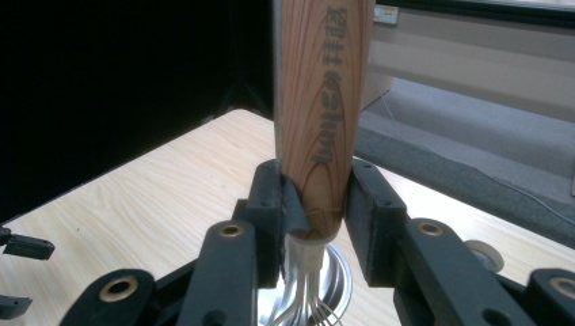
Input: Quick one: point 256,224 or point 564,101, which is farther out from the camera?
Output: Point 564,101.
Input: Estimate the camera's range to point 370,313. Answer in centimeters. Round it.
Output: 32 cm.
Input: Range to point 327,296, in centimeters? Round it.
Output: 33 cm.
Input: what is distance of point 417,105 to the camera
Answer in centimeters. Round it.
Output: 183 cm.
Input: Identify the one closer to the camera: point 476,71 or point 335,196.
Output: Point 335,196.
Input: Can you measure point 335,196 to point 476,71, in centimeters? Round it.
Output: 143 cm.
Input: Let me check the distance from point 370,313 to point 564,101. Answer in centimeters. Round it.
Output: 128 cm.
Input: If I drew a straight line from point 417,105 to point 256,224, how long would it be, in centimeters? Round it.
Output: 197 cm.
